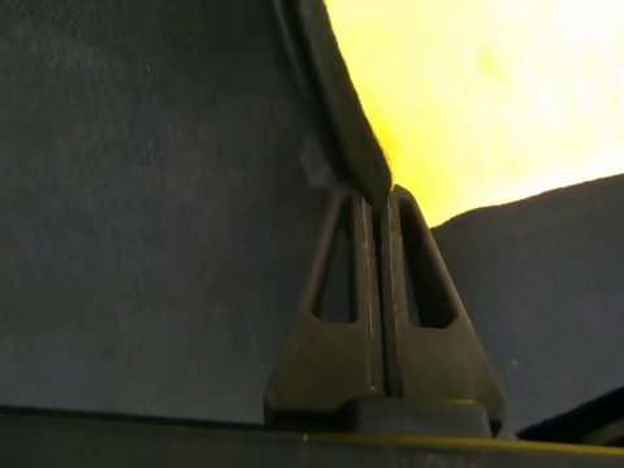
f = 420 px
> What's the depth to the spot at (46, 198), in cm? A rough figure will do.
Roughly 17 cm.
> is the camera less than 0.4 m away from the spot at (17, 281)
Yes
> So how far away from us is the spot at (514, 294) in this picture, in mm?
The spot at (514, 294) sits about 260 mm away.
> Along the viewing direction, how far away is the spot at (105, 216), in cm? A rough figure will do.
Somewhere near 18 cm.
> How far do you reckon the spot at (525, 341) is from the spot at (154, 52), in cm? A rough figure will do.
Approximately 27 cm.
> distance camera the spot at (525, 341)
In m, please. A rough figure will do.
Estimated at 0.27 m.
